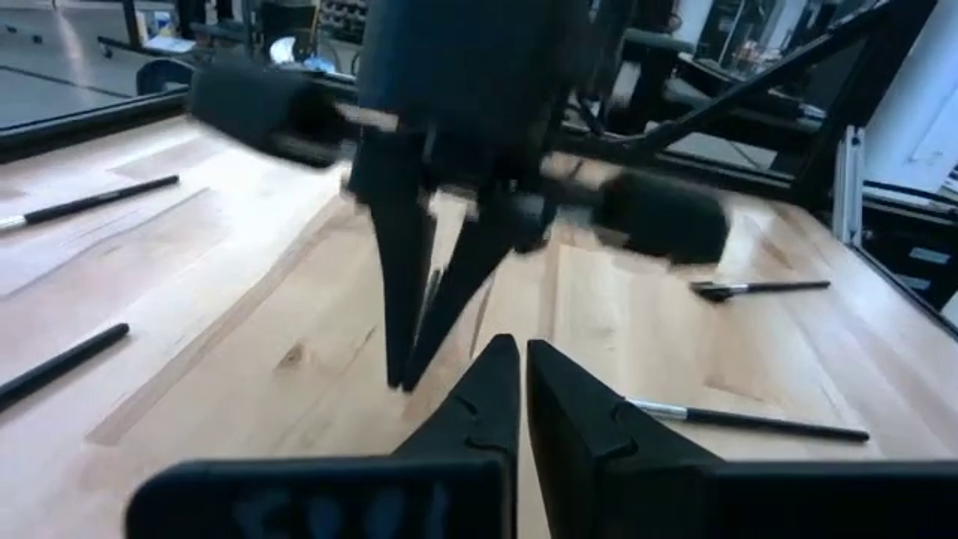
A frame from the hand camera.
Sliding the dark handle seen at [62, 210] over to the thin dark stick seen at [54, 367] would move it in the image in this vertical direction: down.
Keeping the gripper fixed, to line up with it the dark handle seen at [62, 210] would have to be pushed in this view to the right.
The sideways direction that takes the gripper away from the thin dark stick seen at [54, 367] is right.
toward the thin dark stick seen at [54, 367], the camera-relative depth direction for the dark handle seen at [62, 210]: closer
